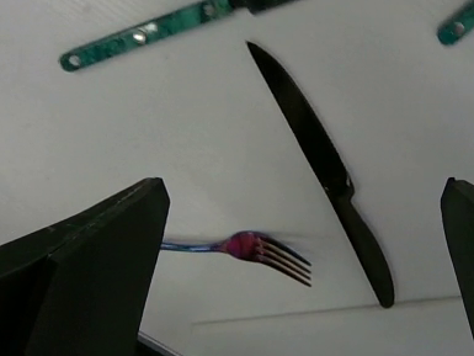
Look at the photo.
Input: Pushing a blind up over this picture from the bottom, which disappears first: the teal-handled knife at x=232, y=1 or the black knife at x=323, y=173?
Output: the black knife
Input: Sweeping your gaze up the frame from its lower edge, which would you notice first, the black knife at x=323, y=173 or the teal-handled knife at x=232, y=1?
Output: the black knife
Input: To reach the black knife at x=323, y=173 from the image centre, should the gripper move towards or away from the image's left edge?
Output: away from
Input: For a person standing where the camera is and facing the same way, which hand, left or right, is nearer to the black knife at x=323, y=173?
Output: right
